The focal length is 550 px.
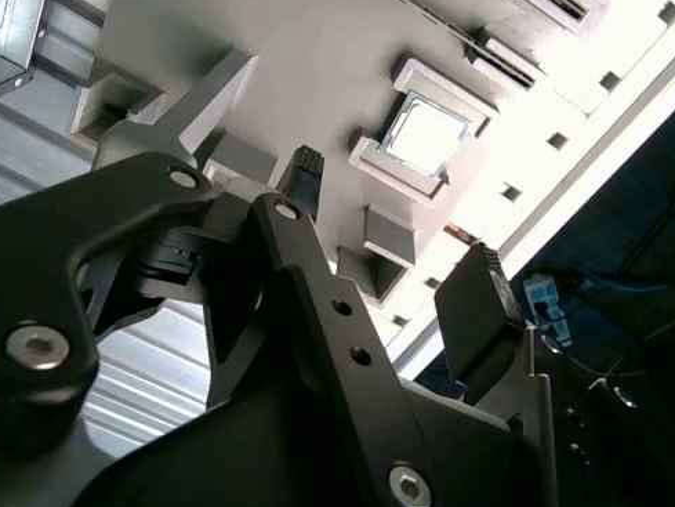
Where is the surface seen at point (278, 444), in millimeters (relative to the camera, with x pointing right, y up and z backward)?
(-8, -25, -72)

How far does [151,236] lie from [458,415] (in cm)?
6.3

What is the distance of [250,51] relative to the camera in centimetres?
29.2

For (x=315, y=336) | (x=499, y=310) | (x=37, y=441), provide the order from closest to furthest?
(x=37, y=441), (x=315, y=336), (x=499, y=310)

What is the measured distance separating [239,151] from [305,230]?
207 millimetres

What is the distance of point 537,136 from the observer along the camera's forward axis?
1.021ft

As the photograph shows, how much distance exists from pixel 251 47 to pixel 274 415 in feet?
0.833

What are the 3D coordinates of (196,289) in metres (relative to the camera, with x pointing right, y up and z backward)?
(-0.030, -0.008, -0.116)

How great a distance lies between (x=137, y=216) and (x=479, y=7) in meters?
0.239

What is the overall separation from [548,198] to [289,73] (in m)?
0.171

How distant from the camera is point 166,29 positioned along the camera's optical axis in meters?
0.290

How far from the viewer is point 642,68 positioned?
0.944 feet

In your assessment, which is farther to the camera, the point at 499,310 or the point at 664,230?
the point at 664,230

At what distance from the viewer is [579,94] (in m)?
0.297

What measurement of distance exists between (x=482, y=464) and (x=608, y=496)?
0.065 ft

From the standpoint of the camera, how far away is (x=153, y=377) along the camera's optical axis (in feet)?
1.429

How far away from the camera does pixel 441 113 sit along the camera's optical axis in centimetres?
28.9

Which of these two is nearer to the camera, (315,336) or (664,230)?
(315,336)

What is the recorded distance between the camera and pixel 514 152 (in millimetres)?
317

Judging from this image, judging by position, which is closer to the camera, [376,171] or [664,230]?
[376,171]

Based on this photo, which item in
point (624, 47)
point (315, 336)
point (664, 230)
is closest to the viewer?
point (315, 336)

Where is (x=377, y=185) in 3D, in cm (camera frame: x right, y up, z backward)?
(2.4, 4.0, -32.7)

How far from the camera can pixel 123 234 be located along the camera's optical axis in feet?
0.290
